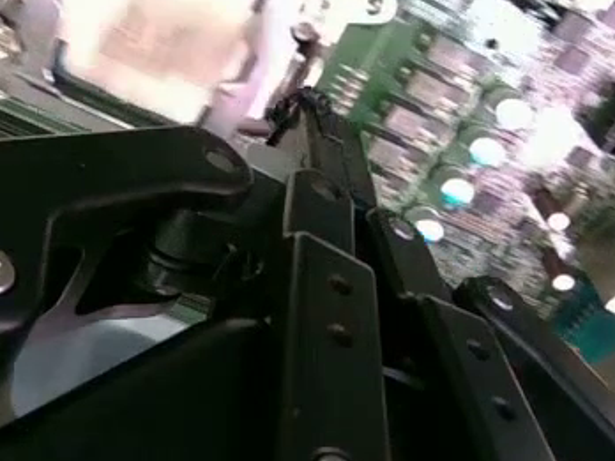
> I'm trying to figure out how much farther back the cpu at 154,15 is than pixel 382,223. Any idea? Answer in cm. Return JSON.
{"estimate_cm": 4.3}
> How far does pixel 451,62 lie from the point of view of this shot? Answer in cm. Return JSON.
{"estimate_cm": 17.8}
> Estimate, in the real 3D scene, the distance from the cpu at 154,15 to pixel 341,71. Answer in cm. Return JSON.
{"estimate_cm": 5.1}
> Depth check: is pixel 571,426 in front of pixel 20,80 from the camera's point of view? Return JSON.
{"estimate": true}
